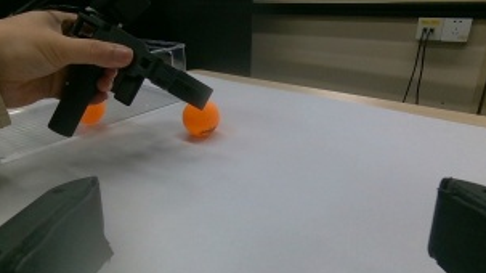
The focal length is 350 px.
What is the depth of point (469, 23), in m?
1.176
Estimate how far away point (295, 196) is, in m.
0.265
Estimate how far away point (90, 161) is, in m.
0.337
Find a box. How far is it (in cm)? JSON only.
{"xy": [24, 138], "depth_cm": 35.2}
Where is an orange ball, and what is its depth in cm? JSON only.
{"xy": [199, 121], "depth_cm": 35.7}
